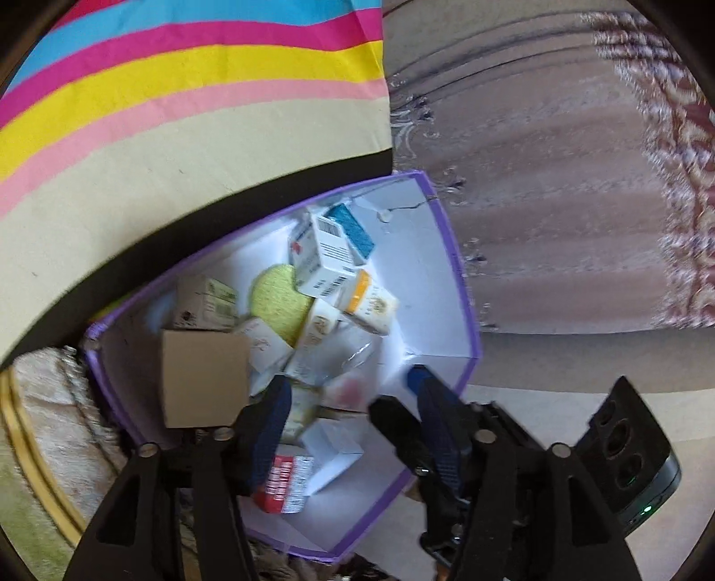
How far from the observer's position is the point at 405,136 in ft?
2.449

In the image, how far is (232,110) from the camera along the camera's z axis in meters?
0.127

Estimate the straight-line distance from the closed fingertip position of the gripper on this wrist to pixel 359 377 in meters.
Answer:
0.164

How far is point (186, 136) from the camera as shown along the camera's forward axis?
0.361 feet

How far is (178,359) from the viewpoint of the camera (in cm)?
11.6

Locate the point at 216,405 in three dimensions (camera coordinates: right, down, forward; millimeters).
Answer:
(-74, 53, 129)

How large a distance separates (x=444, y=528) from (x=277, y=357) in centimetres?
18.6

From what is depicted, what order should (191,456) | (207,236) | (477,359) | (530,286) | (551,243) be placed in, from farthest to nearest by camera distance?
(530,286) > (551,243) > (477,359) > (207,236) > (191,456)

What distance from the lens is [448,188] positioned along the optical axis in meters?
0.796

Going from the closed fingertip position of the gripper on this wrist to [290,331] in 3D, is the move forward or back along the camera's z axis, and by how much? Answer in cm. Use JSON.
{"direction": "forward", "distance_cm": 12.6}

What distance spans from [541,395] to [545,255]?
44.3 cm

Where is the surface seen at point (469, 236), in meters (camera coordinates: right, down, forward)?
(0.383, -0.235, 0.827)

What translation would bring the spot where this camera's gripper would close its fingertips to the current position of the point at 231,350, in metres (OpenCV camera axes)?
(-0.066, -0.012, 0.007)

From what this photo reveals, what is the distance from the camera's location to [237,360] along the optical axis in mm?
140

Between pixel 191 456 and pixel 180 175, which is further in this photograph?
pixel 180 175

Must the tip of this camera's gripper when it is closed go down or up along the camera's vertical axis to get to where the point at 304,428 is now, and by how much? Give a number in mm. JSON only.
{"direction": "down", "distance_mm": 79}

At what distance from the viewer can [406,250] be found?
1.043 feet

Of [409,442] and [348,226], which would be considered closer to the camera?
[409,442]

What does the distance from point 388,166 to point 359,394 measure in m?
0.234

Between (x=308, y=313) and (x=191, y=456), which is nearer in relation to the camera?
(x=191, y=456)

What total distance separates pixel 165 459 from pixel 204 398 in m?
0.066

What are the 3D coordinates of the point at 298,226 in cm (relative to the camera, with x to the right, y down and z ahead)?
(-5.5, -8.2, 26.5)

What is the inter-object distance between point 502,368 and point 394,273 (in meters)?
0.750

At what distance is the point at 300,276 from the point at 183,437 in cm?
16.6

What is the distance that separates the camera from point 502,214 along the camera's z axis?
2.357 feet

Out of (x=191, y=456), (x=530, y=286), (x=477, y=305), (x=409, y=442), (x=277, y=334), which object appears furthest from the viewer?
(x=477, y=305)

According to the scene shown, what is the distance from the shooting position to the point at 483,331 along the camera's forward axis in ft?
3.274
